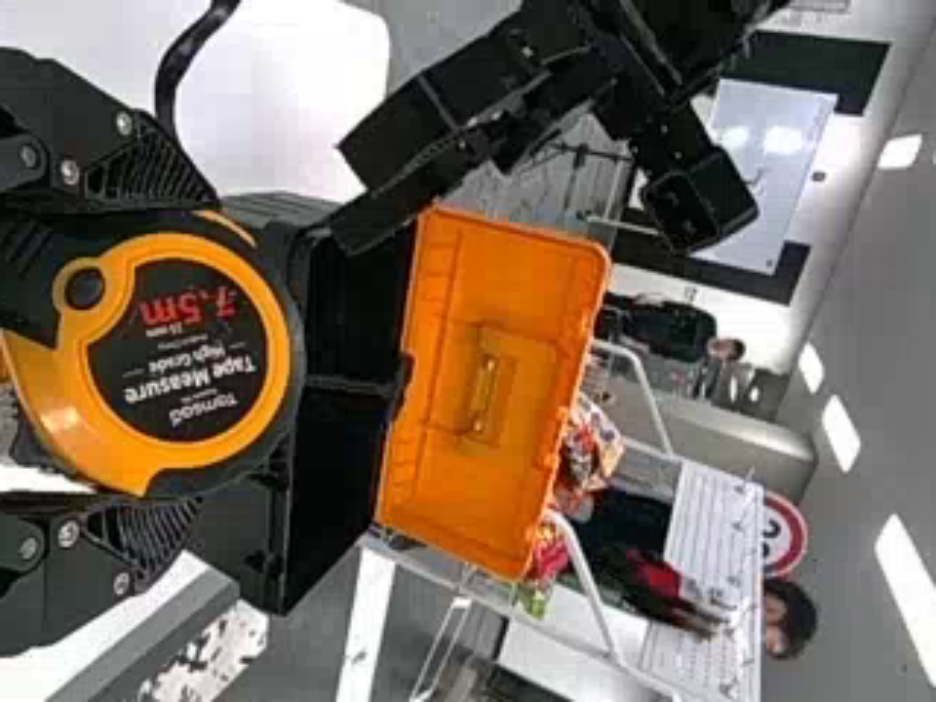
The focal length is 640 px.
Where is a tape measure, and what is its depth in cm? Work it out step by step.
Position in the image: (127, 311)
Edge pixels: (123, 489), (127, 214)
Size in the image = √((127 − 123)² + (489 − 214)²) = 275 px
Real size ≈ 6.1 cm
Depth = focal length × real size / size in the image = 640 × 6.1 / 275 = 14.2 cm
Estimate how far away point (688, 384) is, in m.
6.419
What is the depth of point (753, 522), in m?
1.456
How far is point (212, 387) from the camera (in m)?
0.151
